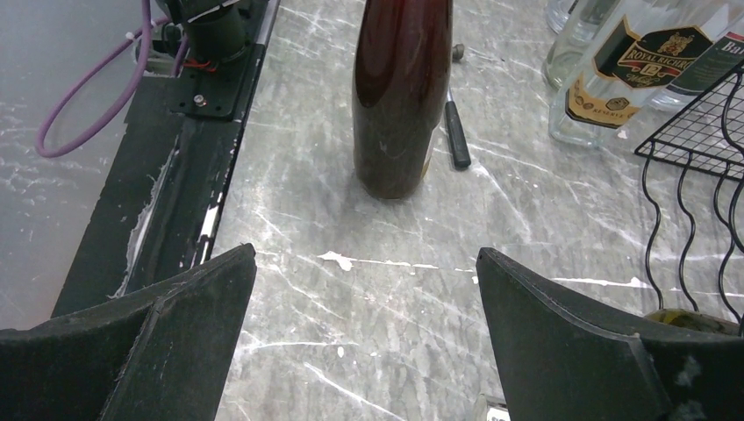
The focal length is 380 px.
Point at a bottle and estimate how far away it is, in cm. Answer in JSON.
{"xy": [404, 46], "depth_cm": 24.1}
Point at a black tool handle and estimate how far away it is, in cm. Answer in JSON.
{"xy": [458, 145], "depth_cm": 41.3}
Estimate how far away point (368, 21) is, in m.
0.248
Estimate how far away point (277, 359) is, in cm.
33.0
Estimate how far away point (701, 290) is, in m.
0.373
